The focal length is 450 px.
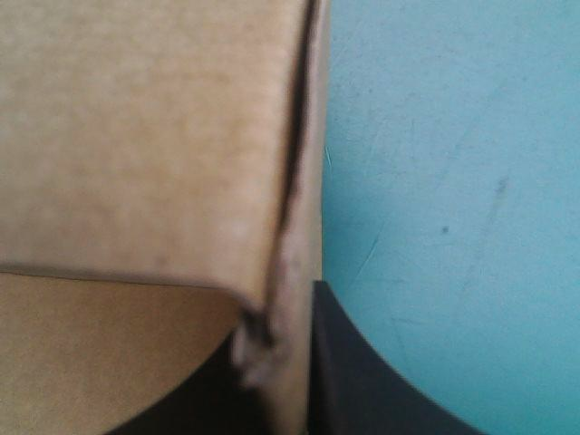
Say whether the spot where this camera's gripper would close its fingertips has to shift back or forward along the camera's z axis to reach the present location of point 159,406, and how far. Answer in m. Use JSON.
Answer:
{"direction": "back", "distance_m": 0.057}

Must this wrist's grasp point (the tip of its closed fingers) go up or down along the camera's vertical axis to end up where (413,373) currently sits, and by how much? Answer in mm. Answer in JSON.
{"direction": "down", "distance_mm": 65}

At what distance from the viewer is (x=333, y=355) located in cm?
8.3

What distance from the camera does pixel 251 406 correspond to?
6.6 centimetres

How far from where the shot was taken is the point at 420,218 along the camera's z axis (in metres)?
0.243

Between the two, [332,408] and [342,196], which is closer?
[332,408]

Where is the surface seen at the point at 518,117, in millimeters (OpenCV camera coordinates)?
(121, -42, 238)

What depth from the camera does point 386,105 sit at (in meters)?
0.242

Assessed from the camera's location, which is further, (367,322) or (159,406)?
(367,322)

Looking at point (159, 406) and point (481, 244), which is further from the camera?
point (481, 244)

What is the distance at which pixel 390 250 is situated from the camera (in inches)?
9.61

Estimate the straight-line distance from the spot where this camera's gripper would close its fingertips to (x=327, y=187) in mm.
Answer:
130

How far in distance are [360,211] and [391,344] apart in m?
0.075

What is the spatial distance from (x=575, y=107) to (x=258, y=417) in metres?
0.244

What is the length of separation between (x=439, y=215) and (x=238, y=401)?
0.647ft

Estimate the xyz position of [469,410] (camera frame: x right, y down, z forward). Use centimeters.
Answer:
(9.8, 11.6, 24.5)

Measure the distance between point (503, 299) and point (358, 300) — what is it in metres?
0.077

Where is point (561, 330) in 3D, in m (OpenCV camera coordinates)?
(0.145, 0.071, 0.240)

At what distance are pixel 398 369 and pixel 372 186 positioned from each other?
10.1 centimetres

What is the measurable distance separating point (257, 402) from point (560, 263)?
227mm

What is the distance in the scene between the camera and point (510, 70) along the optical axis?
237 mm

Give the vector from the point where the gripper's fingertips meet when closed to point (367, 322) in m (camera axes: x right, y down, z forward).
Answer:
(0.042, 0.037, 0.124)

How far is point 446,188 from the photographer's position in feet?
0.792

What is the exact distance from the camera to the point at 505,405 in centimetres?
24.4

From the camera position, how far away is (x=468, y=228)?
0.791 feet
